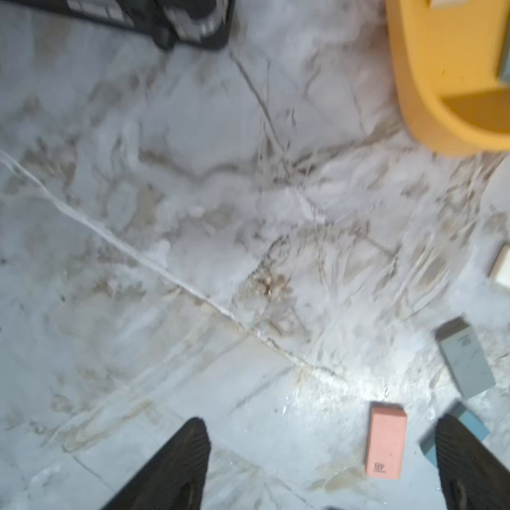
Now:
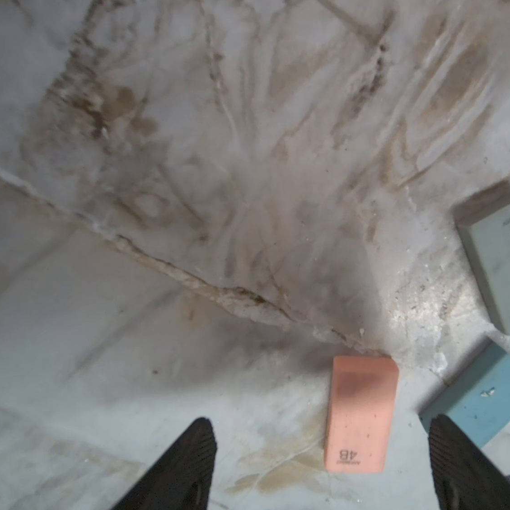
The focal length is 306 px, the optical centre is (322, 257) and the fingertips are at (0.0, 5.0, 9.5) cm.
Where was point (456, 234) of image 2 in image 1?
[435, 343]
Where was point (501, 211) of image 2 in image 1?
[455, 334]
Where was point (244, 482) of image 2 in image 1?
[316, 484]
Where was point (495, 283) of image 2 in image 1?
[456, 371]
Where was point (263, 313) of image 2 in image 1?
[334, 381]
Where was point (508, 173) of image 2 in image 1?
[460, 313]
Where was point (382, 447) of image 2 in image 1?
[399, 463]
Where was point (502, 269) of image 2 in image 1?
[458, 363]
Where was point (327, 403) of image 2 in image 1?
[367, 435]
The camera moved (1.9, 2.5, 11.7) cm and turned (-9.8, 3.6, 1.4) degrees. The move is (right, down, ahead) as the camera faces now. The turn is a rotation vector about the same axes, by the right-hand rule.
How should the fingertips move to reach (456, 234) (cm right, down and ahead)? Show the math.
Same point in image 1: (435, 343)
Lens distortion: small, but non-square pixels can throw off triangulation
Depth ≈ 11.4 cm
Right of the camera = (x - centre x) · depth / focal length = (456 - 322) · 11.4 / 306 = 5.0 cm
Down from the camera = (y - centre y) · depth / focal length = (234 - 257) · 11.4 / 306 = -0.9 cm
Offset = (right, down, depth) - fingertips = (5.0, -0.9, 11.4) - (0.0, 5.0, 9.5) = (5.0, -5.9, 1.9) cm
Between the fingers? no
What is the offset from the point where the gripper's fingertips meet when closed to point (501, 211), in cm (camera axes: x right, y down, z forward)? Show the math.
Same point in image 1: (455, 334)
Lens distortion: small
With the camera's turn undone = (455, 334) rotated by (9.8, -3.6, -1.4) degrees = (431, 276)
Shift in x = 431 - 501 = -70 px
Pixels from centre = 431 - 322 = 109 px
Depth = (focal length · move right - pixels from centre · move ahead) / shift = (306 · 1.9 - 109 · 11.7) / (-70) = (581.4 - 1275.3) / (-70) = -693.9 / (-70) = 9.9 cm
Right of the camera = (x - centre x) · depth / focal length = (501 - 322) · 9.9 / 306 = 5.8 cm
Down from the camera = (y - centre y) · depth / focal length = (211 - 257) · 9.9 / 306 = -1.5 cm
Offset = (right, down, depth) - fingertips = (5.8, -1.5, 9.9) - (0.0, 5.0, 9.5) = (5.8, -6.5, 0.4) cm
Between the fingers? no
